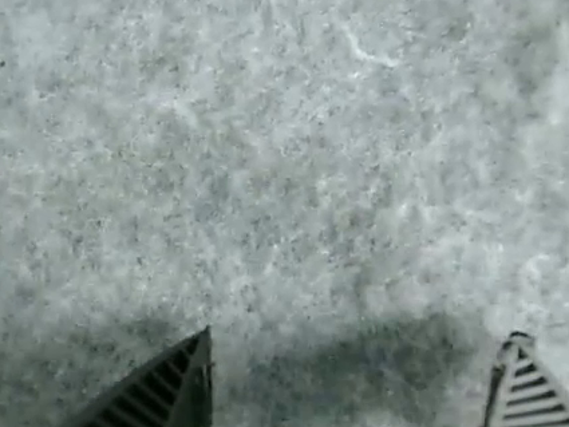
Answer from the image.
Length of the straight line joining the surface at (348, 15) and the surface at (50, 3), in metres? 0.069 metres
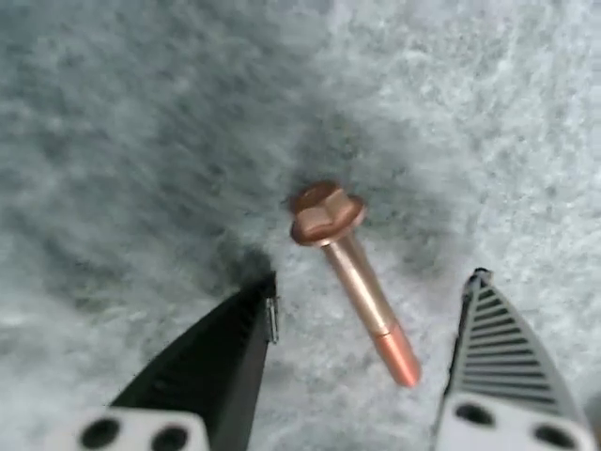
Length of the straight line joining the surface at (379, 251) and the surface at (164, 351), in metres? 0.067 metres
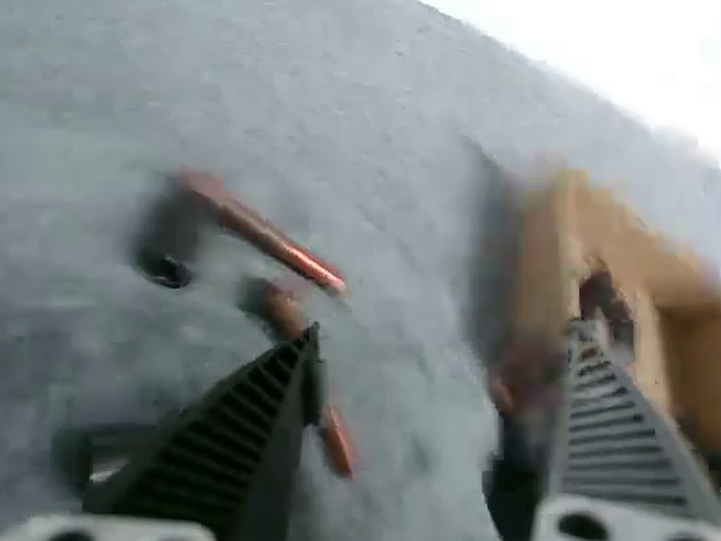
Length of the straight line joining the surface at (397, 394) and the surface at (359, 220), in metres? 0.089 metres
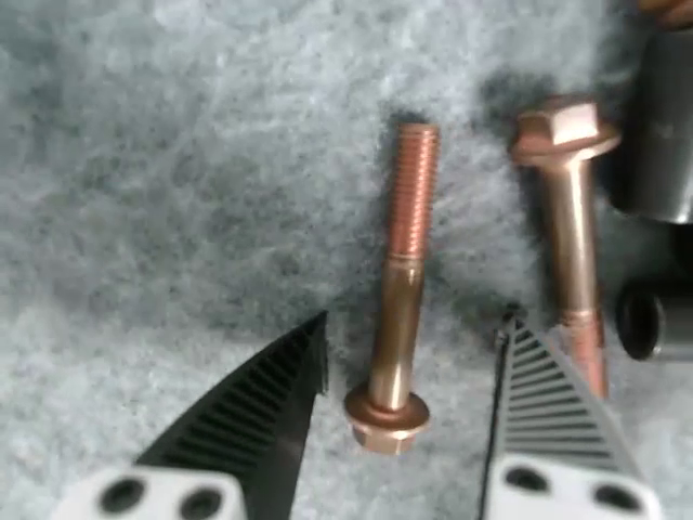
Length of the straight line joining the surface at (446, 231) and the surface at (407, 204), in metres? 0.014 metres
